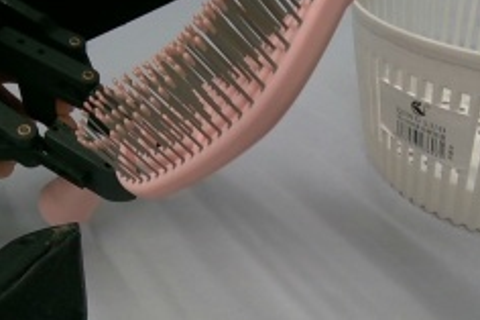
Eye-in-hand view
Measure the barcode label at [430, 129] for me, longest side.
4.6 cm
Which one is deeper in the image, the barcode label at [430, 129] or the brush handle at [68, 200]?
the brush handle
